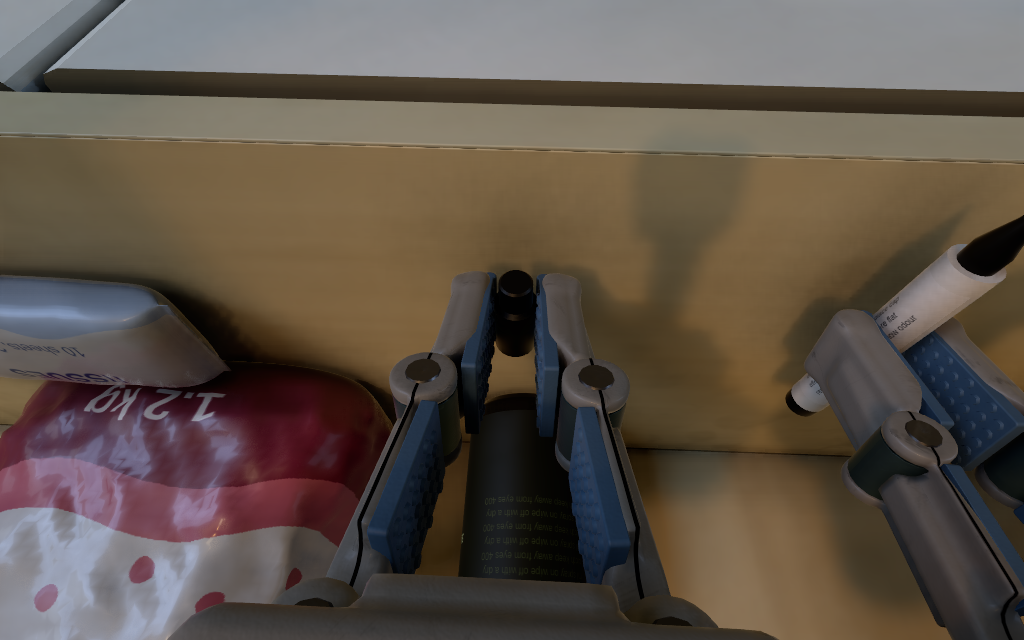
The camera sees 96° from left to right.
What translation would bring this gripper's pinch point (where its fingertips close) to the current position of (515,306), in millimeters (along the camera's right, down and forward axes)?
(0, -8, -3)

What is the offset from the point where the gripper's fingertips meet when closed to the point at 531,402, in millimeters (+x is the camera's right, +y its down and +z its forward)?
(10, 40, 110)

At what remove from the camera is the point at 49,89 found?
15.2 cm

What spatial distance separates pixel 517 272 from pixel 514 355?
32 millimetres

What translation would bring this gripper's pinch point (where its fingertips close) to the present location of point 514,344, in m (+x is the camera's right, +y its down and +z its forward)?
(0.000, 0.004, 0.011)

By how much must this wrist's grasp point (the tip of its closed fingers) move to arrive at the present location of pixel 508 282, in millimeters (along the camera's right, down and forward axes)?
(-2, -14, -5)

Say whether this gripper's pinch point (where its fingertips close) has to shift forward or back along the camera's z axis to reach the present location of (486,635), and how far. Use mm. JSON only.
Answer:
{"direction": "back", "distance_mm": 87}

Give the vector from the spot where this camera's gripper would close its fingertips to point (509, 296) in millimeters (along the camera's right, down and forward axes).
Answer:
(-1, -10, -7)

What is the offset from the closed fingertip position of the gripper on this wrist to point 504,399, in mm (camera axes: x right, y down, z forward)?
(-5, 39, 114)

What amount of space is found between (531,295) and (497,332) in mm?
21

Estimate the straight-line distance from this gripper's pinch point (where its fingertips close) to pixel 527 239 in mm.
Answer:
36

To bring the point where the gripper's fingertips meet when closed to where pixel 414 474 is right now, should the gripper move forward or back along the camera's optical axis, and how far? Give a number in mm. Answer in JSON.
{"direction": "back", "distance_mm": 52}

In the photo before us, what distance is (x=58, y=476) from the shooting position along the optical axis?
0.646 feet

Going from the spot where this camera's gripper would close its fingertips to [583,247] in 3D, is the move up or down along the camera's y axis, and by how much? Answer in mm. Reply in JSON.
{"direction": "up", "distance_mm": 28}

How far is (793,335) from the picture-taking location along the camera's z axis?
19.6 cm

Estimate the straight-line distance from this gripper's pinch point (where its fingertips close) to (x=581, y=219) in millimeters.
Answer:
42

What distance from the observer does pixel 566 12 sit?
0.536 feet

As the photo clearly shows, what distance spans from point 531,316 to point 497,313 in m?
0.010

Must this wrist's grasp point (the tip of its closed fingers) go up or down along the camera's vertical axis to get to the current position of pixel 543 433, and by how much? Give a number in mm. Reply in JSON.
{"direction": "down", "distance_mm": 25}

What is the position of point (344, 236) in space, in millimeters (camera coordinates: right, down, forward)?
(-56, -28, 156)
